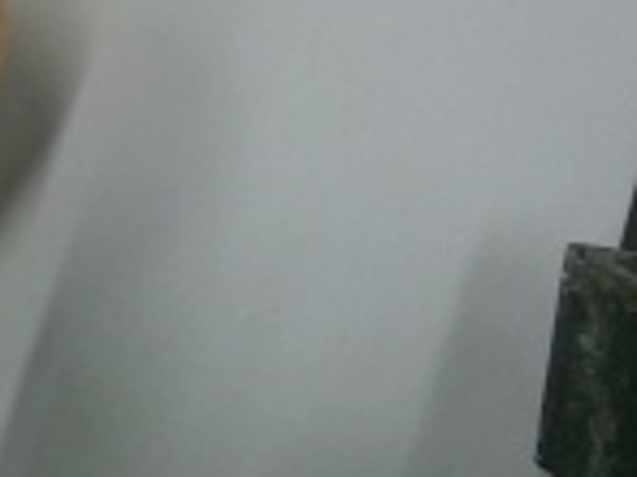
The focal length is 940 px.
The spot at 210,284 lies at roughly 12.3cm from the camera.
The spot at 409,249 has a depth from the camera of 12.2cm.
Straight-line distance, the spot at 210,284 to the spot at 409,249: 2.5cm.
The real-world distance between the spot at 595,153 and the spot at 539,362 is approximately 2.5cm.
